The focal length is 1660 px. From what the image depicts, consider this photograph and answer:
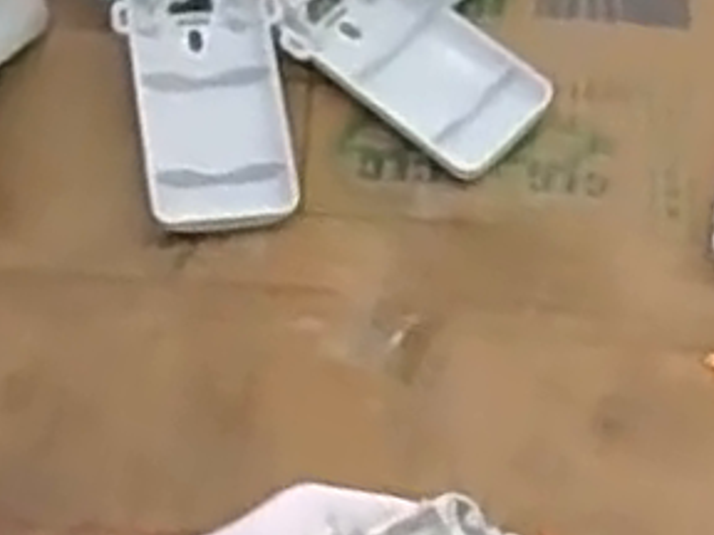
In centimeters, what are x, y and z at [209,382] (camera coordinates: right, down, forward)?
(-4.4, 3.4, 49.5)

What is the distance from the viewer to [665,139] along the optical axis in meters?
0.54

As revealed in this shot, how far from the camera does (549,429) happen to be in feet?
1.62

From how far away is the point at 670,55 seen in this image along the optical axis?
553 mm

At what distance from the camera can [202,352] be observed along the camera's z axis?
0.50m

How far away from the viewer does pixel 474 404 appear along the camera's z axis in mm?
496

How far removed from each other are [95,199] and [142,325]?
45 mm

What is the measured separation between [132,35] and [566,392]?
0.17 metres

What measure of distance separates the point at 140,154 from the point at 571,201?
136mm

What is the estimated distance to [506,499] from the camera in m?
0.49

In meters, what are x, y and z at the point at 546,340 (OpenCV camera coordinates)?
(0.057, 0.022, 0.505)

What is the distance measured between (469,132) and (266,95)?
0.215ft

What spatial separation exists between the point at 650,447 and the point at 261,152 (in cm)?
14.8

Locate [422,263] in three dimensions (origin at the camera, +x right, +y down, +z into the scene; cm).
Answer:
(2.0, -0.1, 51.3)

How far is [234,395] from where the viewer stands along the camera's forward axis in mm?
495

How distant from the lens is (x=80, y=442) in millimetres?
486

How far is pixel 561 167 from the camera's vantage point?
0.53m

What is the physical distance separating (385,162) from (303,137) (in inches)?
1.09
